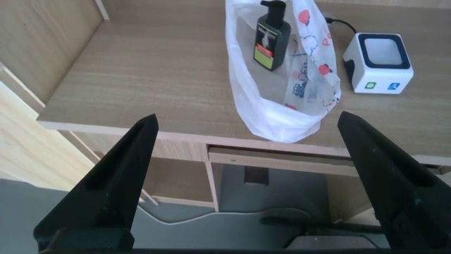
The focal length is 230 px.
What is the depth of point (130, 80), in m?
0.501
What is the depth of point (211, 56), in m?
0.545
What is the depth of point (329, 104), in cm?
39.0
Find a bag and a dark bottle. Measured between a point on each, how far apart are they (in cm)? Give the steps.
Bag: at (285, 98), depth ≈ 46.7 cm
Dark bottle: at (273, 27), depth ≈ 43.8 cm
Gap across the image ≈ 13.3 cm
Depth gap = 46.7 − 43.8 = 2.9 cm
Distance = √(gap across the image² + depth gap²) = √(13.3² + 2.9²) = 13.6 cm
